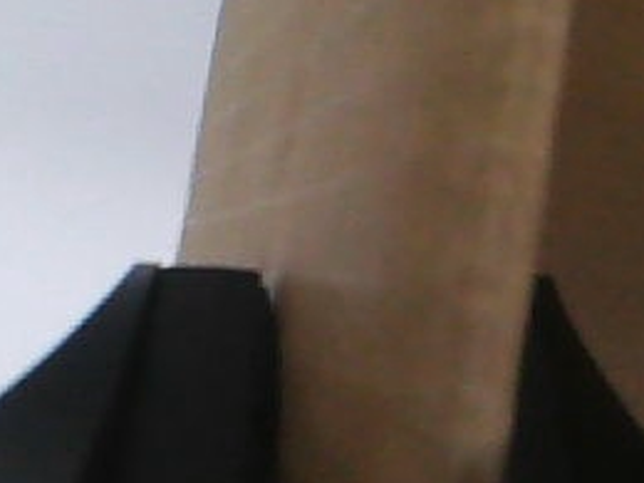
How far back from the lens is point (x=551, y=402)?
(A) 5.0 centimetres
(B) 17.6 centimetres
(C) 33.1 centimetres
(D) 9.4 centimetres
D
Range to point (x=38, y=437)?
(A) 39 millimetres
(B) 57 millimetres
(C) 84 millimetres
C
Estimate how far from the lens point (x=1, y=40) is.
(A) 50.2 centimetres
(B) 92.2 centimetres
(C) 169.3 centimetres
A
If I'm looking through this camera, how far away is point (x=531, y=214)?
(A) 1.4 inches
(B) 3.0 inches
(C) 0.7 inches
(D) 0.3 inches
B
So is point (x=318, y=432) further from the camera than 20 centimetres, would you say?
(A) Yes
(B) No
B
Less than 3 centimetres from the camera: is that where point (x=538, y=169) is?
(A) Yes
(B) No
B
